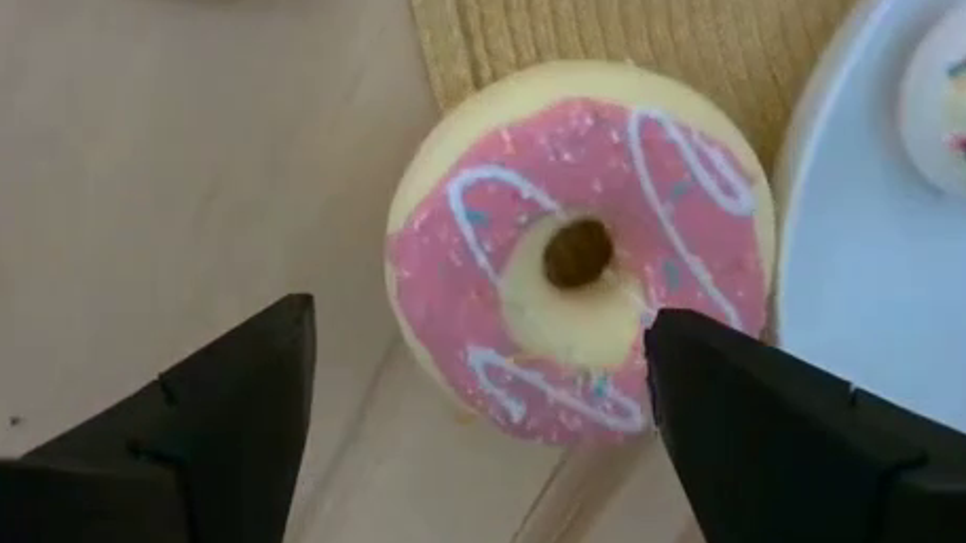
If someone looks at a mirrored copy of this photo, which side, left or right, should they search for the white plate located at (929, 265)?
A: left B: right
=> A
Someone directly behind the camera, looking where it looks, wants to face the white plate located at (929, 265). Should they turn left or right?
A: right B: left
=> A
